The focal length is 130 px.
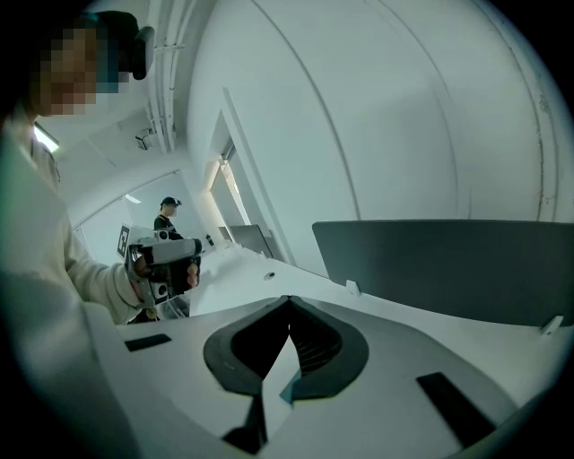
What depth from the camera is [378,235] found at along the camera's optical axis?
0.250m

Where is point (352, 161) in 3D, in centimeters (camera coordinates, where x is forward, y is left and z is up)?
(33.8, -17.8, 18.7)

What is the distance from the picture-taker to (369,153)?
29.7 cm

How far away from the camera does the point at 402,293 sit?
0.846 ft

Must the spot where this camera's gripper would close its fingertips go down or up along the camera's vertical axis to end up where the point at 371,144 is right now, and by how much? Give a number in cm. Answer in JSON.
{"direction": "up", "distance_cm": 26.4}

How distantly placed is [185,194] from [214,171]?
1.087 metres

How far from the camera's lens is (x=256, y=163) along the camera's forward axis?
0.669m

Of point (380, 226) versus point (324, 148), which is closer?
point (380, 226)

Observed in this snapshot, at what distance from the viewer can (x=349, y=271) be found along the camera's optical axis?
0.360 meters

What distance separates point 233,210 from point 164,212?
916 mm

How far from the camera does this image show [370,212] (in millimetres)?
365

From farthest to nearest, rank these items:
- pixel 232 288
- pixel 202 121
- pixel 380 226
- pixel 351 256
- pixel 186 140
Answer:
1. pixel 186 140
2. pixel 202 121
3. pixel 232 288
4. pixel 351 256
5. pixel 380 226

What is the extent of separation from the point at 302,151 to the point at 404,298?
533mm

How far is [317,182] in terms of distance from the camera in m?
0.459

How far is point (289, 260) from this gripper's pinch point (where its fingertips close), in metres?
0.678

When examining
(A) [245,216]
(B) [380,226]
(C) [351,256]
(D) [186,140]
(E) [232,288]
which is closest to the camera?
(B) [380,226]

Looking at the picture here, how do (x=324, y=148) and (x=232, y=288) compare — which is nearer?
(x=324, y=148)

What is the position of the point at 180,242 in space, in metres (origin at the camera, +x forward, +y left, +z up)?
(0.178, 0.166, -0.021)

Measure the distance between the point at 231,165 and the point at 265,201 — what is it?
2.881 ft

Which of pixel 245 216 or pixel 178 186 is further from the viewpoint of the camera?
pixel 178 186

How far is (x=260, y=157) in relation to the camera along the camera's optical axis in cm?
61.9

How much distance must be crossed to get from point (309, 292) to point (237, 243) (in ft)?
4.219

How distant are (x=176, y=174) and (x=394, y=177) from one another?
312.0 cm

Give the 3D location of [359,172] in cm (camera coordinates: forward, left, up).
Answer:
(33.9, -19.5, 15.6)

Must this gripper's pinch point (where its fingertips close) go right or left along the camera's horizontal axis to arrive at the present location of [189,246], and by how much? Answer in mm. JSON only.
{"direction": "left", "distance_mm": 148}

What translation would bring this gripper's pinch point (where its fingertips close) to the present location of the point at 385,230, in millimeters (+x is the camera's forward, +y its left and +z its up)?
(129, -196, 49)

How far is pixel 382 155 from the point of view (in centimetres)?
27.5
